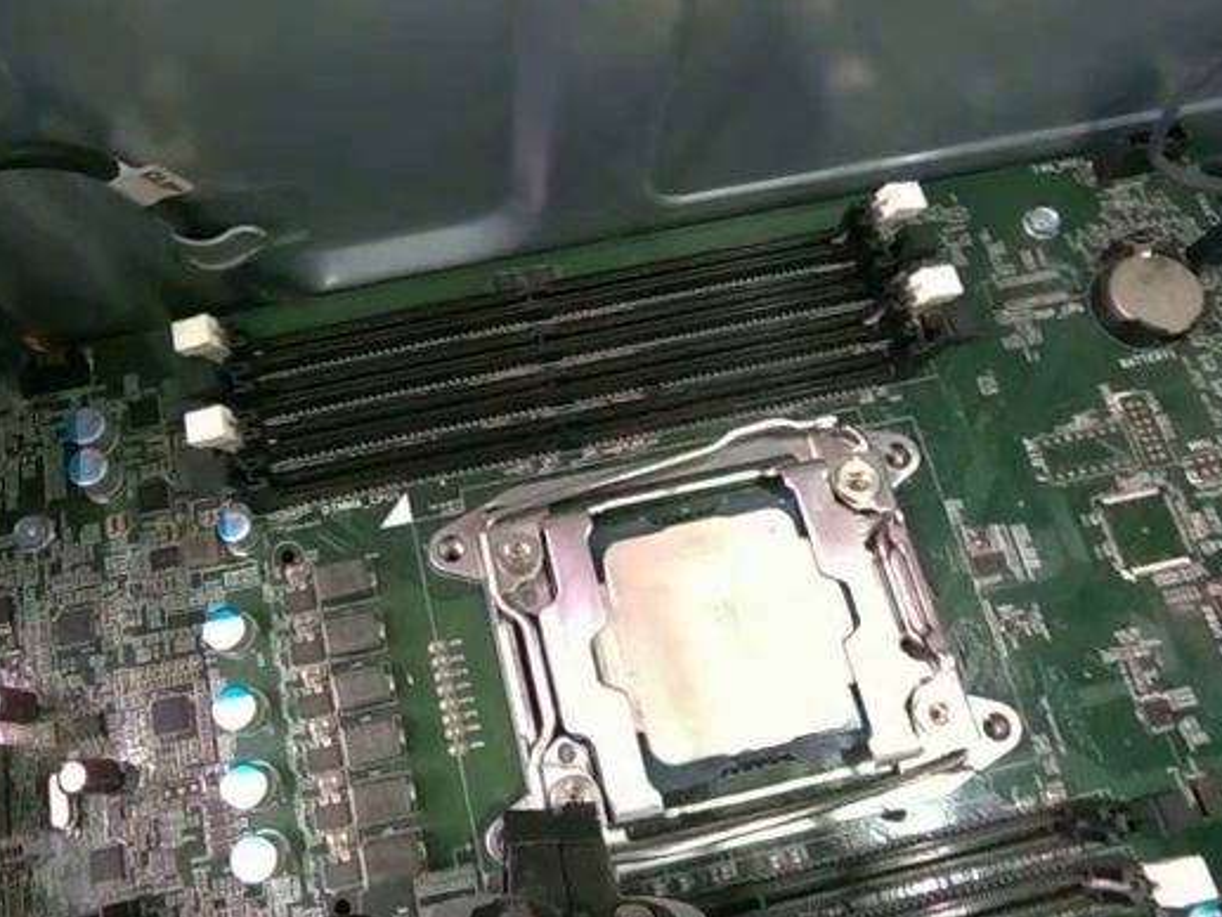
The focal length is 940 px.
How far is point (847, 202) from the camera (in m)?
0.212
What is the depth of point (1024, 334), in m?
0.204
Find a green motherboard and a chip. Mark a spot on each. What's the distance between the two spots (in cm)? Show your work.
Green motherboard: at (1079, 504), depth ≈ 19.2 cm
Chip: at (353, 634), depth ≈ 17.6 cm
Difference in the image plane ≈ 14.9 cm
Depth difference = 19.2 - 17.6 = 1.6 cm
Distance = √(difference in the image plane² + depth difference²) = √(14.9² + 1.6²) = 15.0 cm
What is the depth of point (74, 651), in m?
0.181
